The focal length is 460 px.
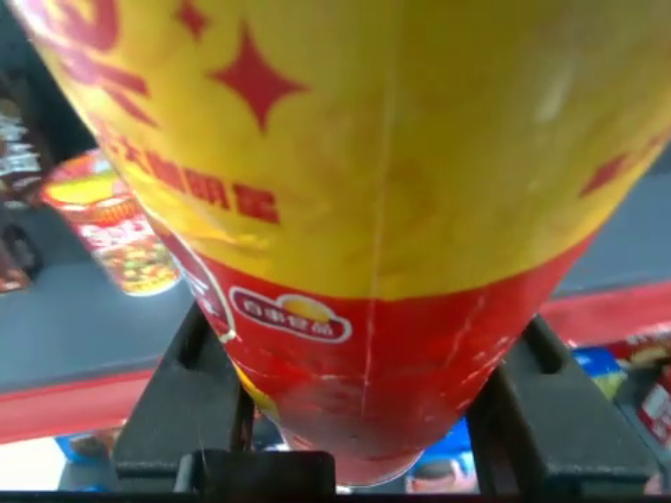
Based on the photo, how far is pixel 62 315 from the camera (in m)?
0.370

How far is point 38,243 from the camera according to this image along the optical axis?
44.9 centimetres

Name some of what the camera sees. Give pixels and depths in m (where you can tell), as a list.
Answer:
- held can [399, 182]
- cup [126, 229]: 0.328 m

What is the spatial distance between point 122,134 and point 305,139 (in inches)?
0.70

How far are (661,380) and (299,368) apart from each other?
75.2 cm

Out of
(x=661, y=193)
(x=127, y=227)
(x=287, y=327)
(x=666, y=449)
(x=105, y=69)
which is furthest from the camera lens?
(x=666, y=449)

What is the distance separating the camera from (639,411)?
68.1 centimetres

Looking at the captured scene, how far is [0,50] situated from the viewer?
423 millimetres

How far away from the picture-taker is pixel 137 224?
330mm

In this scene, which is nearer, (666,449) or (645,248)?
(645,248)

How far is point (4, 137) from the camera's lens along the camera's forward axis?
43.7 cm

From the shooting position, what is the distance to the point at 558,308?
1.165ft

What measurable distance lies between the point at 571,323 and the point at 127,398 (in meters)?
0.343

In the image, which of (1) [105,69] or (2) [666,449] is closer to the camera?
(1) [105,69]

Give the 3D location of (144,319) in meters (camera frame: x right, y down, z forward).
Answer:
(-0.154, 0.055, 0.361)

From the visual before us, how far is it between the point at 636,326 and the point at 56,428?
0.461 metres

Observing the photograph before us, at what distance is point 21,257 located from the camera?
39.2 cm

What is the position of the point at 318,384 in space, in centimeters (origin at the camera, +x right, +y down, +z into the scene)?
(-0.3, 2.0, 6.7)
